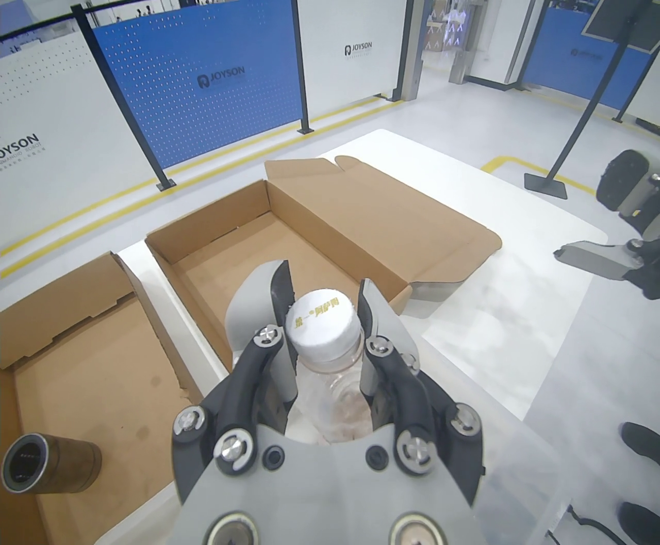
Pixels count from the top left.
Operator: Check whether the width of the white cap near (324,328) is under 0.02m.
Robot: No.
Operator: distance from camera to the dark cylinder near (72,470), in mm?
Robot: ~207mm.
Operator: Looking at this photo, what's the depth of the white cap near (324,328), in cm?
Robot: ~11.2cm.
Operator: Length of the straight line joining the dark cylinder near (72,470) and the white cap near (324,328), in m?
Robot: ~0.304m.
